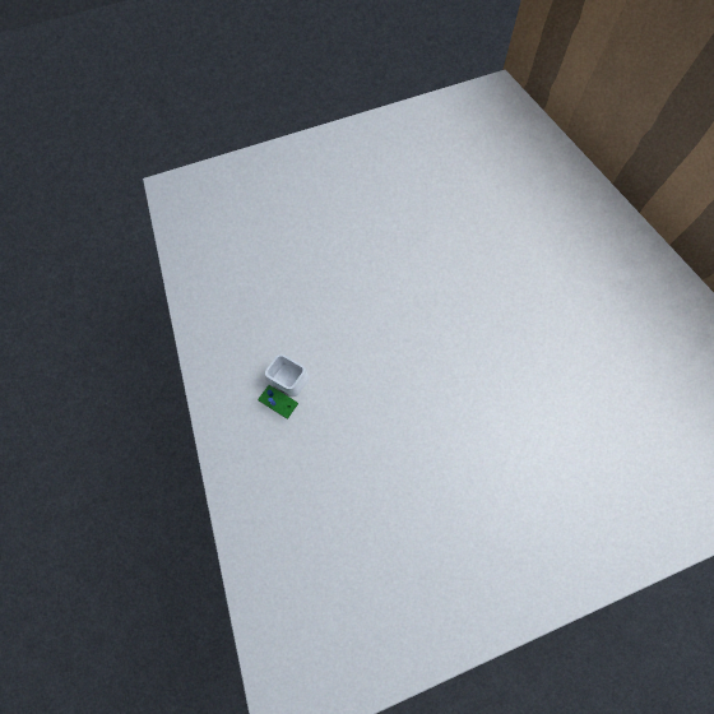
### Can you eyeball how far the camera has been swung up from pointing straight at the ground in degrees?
25

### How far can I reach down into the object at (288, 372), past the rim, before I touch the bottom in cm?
4.3

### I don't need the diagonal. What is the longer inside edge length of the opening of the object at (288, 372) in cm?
6.4

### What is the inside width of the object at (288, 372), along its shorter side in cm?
5.0

